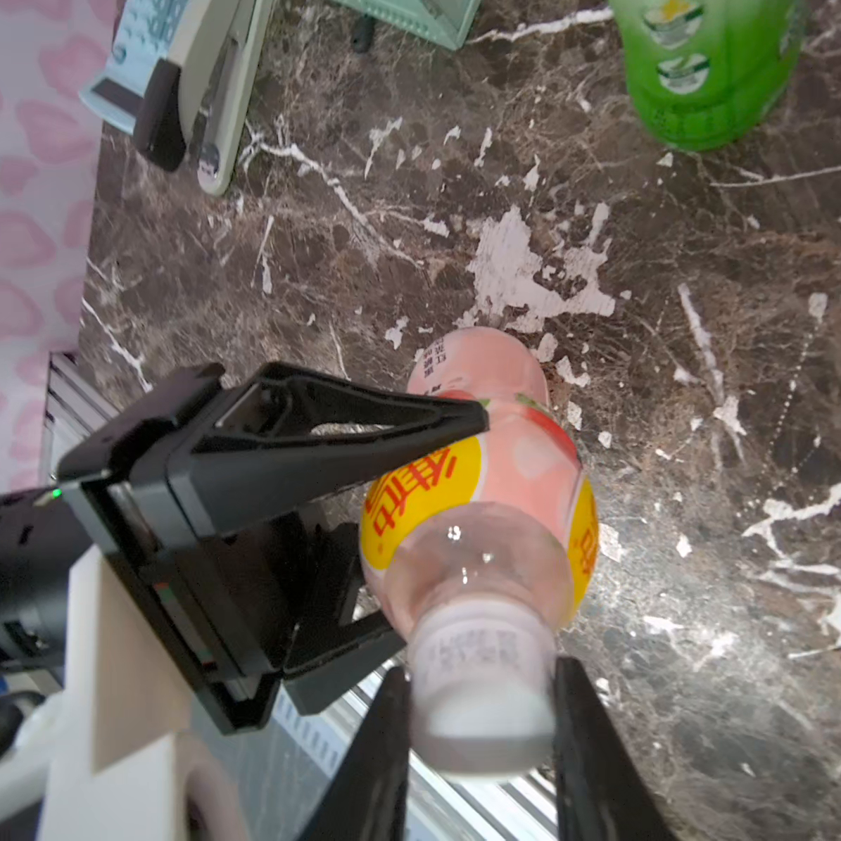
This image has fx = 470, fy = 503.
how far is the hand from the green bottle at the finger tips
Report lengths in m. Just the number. 0.198
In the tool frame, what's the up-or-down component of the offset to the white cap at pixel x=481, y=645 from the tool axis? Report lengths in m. up by 0.015
